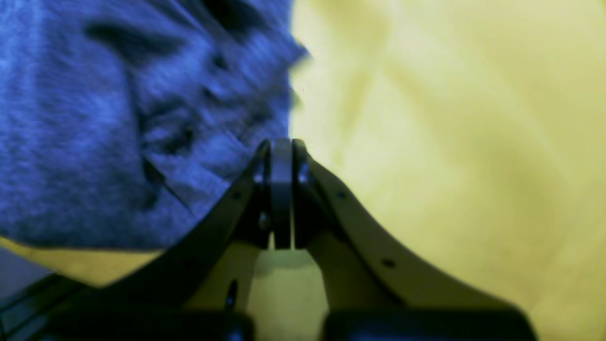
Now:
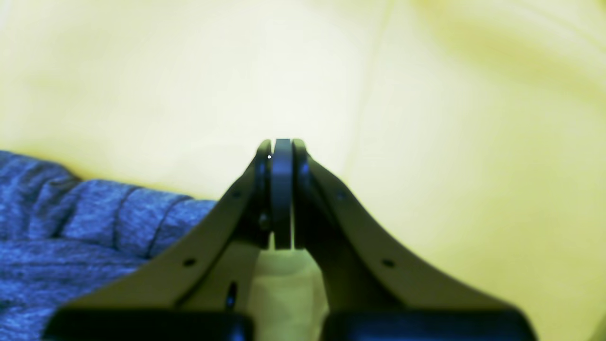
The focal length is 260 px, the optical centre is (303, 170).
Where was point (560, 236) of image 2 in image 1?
out of view
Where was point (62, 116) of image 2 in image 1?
out of view
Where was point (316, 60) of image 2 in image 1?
out of view
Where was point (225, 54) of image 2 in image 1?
out of view
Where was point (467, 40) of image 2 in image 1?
out of view
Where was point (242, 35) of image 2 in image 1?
out of view
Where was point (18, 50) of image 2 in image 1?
out of view
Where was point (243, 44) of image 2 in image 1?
out of view
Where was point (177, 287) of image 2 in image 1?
on the gripper
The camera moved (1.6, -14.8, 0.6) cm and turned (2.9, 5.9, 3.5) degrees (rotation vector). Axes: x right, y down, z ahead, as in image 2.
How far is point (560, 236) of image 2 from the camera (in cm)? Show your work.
Same point in image 1: out of view, so can't triangulate
Estimated depth ≈ 15.2 cm
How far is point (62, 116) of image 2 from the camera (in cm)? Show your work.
Same point in image 1: out of view, so can't triangulate
Estimated depth ≈ 13.5 cm
